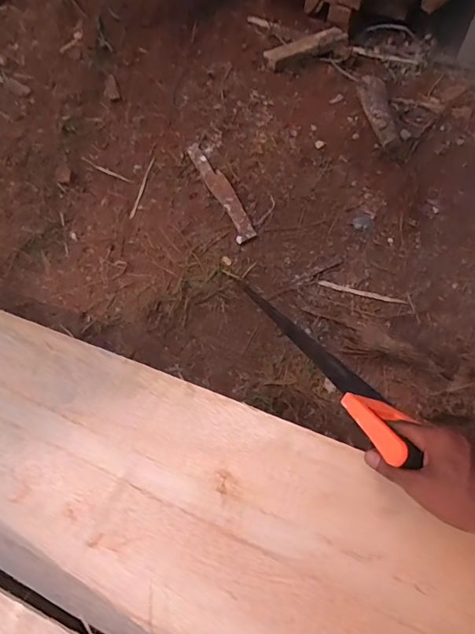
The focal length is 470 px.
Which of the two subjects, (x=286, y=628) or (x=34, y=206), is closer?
(x=286, y=628)

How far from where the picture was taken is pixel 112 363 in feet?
1.870

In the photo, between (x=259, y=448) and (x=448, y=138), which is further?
(x=448, y=138)

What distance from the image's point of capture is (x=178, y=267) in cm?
86.2

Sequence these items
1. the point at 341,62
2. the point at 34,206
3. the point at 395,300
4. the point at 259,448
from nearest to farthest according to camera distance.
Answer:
the point at 259,448, the point at 395,300, the point at 34,206, the point at 341,62

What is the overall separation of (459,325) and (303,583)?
54.9 cm

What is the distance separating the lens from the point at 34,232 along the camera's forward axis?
90.1 centimetres

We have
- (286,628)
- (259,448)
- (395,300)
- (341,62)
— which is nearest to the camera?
(286,628)

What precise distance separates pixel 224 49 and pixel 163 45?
14.7cm

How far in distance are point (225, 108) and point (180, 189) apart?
239 mm

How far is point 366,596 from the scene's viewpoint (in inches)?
16.96

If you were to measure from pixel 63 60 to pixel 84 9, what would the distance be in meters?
0.167

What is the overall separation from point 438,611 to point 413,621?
2.5 centimetres

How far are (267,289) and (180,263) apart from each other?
0.168 meters

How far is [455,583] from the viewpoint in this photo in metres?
0.432

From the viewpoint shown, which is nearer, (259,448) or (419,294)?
(259,448)

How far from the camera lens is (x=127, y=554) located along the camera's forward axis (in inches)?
18.04

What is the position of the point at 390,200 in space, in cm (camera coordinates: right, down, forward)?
(30.1, -23.0, 92.5)

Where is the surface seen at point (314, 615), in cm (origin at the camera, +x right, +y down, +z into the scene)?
(7.0, 27.1, 42.6)

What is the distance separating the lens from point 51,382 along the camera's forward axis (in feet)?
1.842

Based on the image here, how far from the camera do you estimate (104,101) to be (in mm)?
1051

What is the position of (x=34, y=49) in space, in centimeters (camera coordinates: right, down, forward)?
(-49.1, -65.0, 114.0)

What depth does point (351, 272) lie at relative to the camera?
86.3 centimetres
